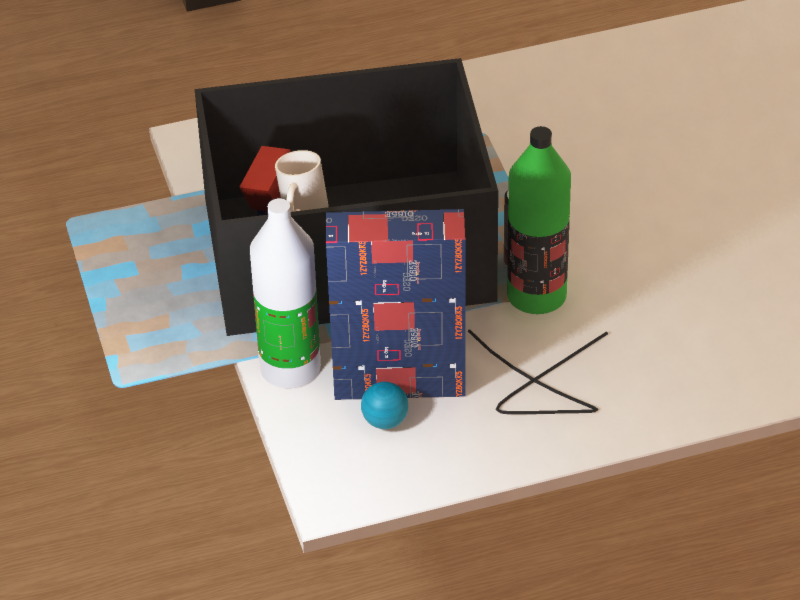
What distance separates the ball at pixel (384, 405) from the camera (feet)?
12ft

Does the point at (405, 312) appear closer to the camera than the point at (278, 72) in this picture? True or false?
True

does the bottle at pixel (538, 227) exceed 20ft in distance from the camera
True or false?
False

